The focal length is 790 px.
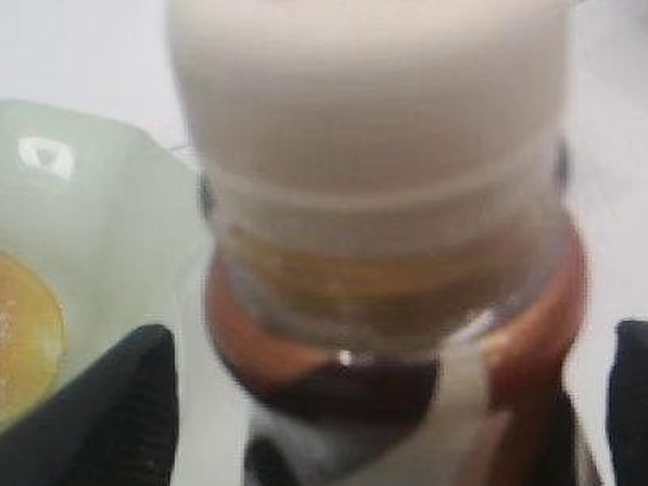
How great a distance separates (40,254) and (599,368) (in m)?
0.192

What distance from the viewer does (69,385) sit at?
0.102m

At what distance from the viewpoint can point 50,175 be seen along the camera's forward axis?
0.286 metres

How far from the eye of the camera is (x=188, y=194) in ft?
0.844

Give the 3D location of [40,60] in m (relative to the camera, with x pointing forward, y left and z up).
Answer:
(0.461, 0.163, 0.106)

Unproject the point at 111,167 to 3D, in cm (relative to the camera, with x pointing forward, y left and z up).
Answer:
(27.7, 7.3, 2.6)

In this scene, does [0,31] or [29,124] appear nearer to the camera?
[29,124]

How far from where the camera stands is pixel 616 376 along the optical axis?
0.114 m

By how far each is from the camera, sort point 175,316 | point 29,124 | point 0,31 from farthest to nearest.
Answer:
point 0,31, point 29,124, point 175,316

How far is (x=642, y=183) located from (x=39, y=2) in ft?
1.349

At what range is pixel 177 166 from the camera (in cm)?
26.1

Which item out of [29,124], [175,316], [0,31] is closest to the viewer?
[175,316]

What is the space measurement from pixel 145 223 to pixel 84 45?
0.809 ft

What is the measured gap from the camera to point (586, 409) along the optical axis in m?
0.232

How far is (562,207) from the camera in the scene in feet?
0.924

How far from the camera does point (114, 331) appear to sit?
0.270 m

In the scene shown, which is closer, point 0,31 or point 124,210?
point 124,210

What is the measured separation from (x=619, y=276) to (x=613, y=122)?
9.9 centimetres

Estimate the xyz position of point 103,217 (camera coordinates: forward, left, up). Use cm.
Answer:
(27.7, 7.5, 0.9)

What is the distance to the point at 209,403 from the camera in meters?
0.252

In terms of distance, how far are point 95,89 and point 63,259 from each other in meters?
0.168
